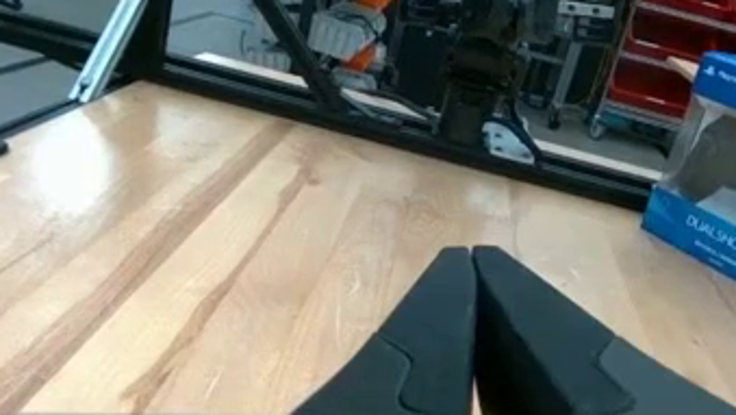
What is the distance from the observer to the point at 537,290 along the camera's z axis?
0.09 metres

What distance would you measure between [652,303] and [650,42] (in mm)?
4036

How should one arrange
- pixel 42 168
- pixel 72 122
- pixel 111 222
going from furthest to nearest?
pixel 72 122
pixel 42 168
pixel 111 222

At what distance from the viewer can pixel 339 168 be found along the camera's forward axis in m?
0.67

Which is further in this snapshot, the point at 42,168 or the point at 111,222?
the point at 42,168

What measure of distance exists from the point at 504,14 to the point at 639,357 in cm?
49.0

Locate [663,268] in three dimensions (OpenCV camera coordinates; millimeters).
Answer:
(264, 54, 616)

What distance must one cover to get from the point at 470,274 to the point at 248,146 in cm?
59.3

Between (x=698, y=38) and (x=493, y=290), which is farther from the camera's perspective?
(x=698, y=38)

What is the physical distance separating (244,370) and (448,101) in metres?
0.44

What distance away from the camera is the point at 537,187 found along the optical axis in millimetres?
741

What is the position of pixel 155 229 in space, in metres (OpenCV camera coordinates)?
(-0.145, 0.014, 0.483)

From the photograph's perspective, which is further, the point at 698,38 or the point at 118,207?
the point at 698,38

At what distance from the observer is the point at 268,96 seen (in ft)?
2.52

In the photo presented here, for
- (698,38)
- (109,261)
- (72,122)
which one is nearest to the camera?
(109,261)

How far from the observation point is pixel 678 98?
4220 mm

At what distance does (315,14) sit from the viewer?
2.75 meters

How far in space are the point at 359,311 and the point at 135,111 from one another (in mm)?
362

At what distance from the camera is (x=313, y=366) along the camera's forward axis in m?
0.39

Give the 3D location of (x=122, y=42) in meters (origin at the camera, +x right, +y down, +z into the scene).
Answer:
(-0.250, -0.169, 0.708)

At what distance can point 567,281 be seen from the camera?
0.55 metres

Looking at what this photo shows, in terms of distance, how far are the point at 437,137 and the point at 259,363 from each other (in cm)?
42.9

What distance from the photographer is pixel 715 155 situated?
2.088 ft
